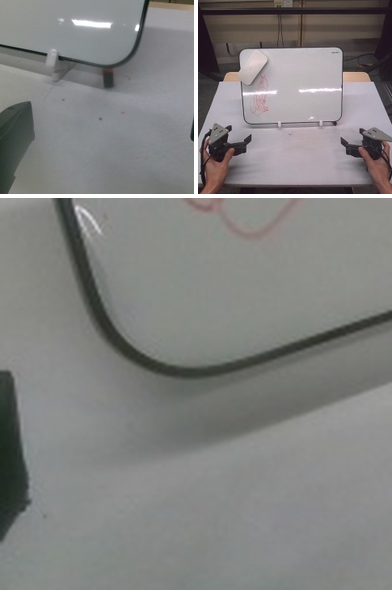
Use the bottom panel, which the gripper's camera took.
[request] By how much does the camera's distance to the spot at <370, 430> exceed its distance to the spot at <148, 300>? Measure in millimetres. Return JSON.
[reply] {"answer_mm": 28}
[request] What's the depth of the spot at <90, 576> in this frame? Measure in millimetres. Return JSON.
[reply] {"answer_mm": 169}
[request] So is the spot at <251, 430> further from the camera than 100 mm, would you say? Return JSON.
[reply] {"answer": true}
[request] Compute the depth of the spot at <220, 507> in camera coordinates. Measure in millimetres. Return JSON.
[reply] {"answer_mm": 183}
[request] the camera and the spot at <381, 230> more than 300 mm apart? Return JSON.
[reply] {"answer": false}
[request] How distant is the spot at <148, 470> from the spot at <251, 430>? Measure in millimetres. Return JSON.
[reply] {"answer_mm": 36}
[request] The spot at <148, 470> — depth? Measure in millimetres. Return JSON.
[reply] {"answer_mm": 191}
